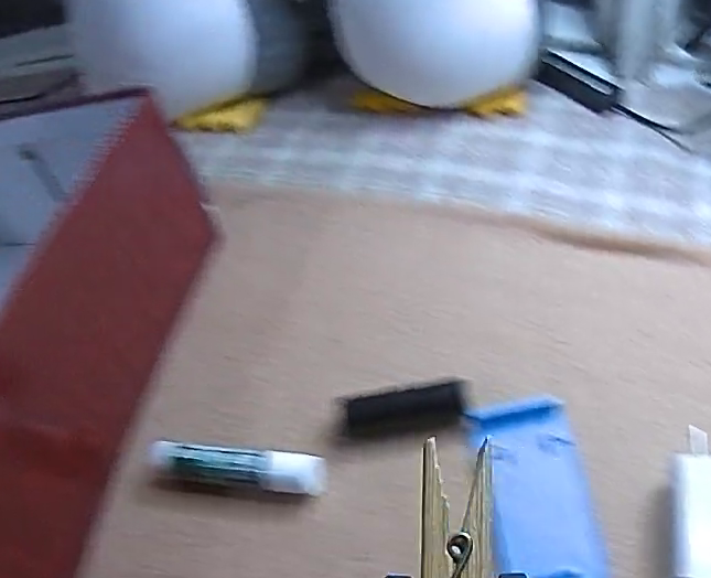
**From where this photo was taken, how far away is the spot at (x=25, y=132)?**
13.1 inches.

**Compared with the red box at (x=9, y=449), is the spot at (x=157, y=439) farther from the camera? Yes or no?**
Yes.

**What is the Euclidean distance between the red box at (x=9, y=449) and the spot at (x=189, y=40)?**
10.8 inches.

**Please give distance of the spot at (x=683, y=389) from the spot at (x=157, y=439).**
9.1 inches.

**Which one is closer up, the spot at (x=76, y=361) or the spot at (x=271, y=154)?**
The spot at (x=76, y=361).

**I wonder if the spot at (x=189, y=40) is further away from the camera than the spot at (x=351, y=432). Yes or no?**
Yes.

